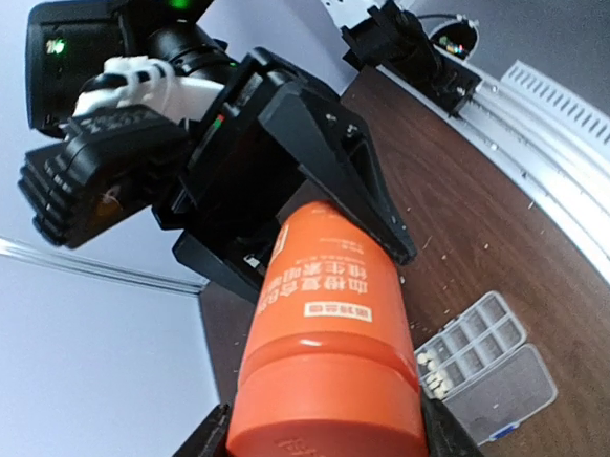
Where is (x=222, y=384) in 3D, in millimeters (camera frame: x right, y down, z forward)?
(-183, 338, 707)

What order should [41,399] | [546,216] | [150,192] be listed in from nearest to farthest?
[150,192], [546,216], [41,399]

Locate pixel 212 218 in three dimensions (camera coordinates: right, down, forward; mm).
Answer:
(-46, -5, 170)

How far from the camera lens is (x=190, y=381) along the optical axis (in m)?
0.739

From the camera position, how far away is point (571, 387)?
241mm

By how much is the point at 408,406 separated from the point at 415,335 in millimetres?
353

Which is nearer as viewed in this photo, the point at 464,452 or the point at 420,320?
the point at 464,452

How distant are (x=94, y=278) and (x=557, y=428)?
3.121 ft

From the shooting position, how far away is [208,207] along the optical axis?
163mm

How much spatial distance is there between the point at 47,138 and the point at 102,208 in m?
0.662

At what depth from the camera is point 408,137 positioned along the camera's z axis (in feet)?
1.584

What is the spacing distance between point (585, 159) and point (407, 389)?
351mm

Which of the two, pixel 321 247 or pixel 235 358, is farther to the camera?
pixel 235 358

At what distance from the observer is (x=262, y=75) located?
0.440ft

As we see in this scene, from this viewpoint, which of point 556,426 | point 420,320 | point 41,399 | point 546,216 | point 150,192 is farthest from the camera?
point 41,399

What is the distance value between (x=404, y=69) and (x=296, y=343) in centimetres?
46.4

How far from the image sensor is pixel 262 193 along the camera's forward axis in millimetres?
181

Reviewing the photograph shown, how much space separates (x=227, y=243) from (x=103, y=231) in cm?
7.6

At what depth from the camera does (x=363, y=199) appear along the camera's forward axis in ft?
0.414

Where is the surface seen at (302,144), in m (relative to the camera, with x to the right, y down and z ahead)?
(-0.001, -0.031, 0.126)

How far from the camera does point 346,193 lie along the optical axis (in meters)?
0.127

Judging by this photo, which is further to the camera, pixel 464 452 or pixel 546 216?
pixel 546 216

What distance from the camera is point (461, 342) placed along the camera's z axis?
1.121 ft
